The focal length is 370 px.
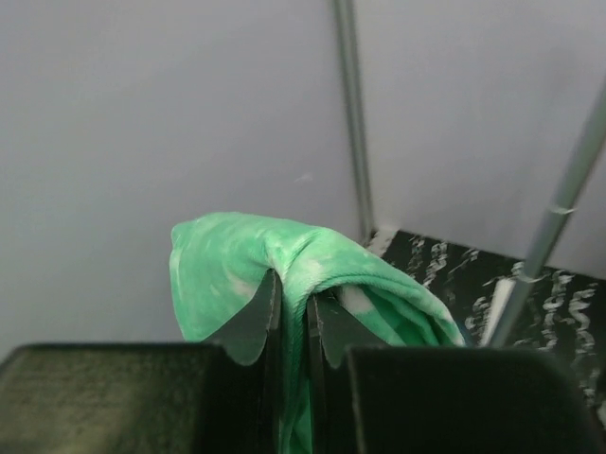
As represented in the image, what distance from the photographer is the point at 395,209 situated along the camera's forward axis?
33.99 inches

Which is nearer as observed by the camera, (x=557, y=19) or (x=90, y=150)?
(x=90, y=150)

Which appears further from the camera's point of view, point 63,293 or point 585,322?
point 585,322

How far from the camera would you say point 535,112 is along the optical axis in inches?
22.25

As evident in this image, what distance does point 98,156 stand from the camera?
34.9 centimetres

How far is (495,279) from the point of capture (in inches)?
29.06

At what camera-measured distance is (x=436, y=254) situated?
0.817 metres

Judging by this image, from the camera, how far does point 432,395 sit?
0.034 m

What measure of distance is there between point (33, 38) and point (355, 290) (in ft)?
1.082

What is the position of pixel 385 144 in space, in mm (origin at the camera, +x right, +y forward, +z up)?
(167, 756, 177)

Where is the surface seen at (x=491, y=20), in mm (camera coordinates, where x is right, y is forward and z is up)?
(267, 520, 300)

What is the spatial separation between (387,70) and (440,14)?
0.123 m

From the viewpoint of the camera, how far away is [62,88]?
310 millimetres

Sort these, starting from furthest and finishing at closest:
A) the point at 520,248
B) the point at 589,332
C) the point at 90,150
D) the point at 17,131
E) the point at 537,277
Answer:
1. the point at 520,248
2. the point at 589,332
3. the point at 537,277
4. the point at 90,150
5. the point at 17,131

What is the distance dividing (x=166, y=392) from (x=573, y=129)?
69.0 cm

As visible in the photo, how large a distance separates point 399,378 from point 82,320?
42.3 cm

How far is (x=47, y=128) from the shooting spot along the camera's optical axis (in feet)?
1.012
